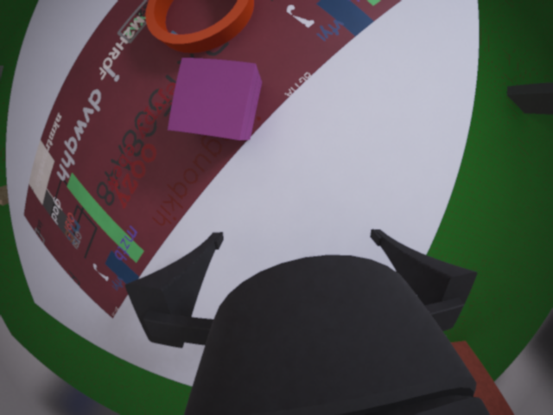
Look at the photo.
Of the cube @ (215, 98) and the point at (271, 253), nearest the camera position is the cube @ (215, 98).
From where the picture was taken, the point at (76, 108) is about 170 mm away.
Measured from the camera, the farther of the point at (233, 104) and the point at (125, 221) is the point at (125, 221).
The distance from the camera to the point at (130, 229) is 209 mm.
